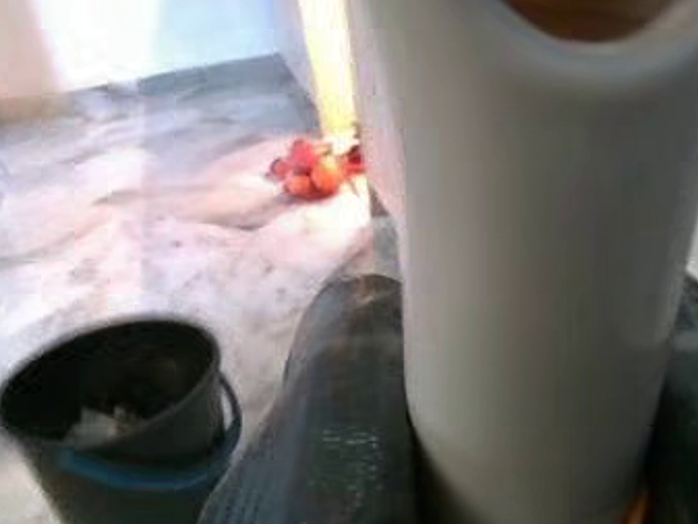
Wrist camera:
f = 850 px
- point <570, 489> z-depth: 0.06 meters
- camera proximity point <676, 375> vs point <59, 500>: point <676, 375>
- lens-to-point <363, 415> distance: 0.06 meters
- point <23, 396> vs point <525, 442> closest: point <525, 442>
